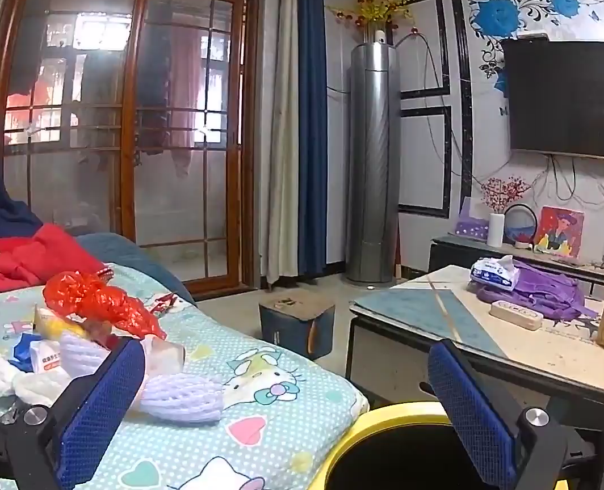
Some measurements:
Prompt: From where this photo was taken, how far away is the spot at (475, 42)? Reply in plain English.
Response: Maybe 6.4ft.

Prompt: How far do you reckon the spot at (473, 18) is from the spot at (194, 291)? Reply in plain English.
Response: Straight line: 9.1ft.

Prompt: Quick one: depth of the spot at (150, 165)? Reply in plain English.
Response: Maybe 6.4ft.

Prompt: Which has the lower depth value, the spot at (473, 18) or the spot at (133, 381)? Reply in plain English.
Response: The spot at (133, 381) is nearer.

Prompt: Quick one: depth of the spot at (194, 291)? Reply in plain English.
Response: Maybe 7.2ft.

